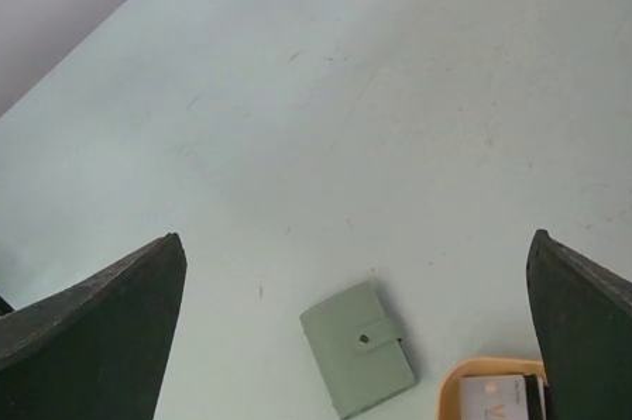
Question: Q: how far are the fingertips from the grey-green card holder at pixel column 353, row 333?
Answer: Approx. 42 cm

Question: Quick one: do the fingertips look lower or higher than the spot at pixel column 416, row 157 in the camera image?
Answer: Lower

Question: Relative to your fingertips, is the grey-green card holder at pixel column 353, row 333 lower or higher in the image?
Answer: Lower

